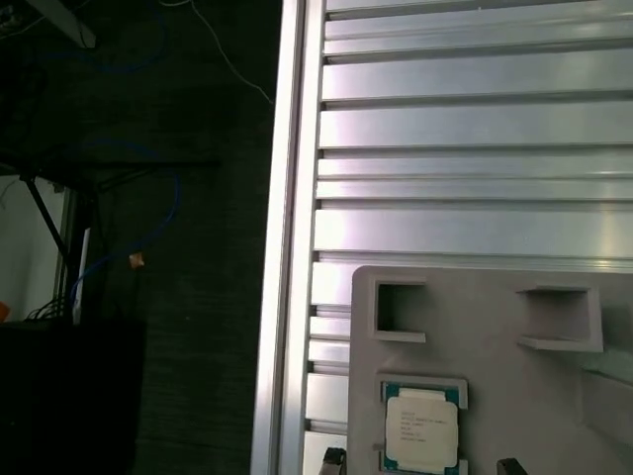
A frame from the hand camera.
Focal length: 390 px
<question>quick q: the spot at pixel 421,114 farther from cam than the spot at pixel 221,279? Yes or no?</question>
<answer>no</answer>
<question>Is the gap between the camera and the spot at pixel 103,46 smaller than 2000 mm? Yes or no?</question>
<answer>yes</answer>
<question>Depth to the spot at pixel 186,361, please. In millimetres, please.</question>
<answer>1059 mm</answer>
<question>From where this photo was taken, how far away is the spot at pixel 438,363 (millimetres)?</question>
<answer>262 mm</answer>
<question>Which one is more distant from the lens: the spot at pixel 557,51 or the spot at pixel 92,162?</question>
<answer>the spot at pixel 92,162</answer>
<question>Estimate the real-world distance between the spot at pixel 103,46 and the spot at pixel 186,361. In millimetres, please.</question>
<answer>978 mm</answer>
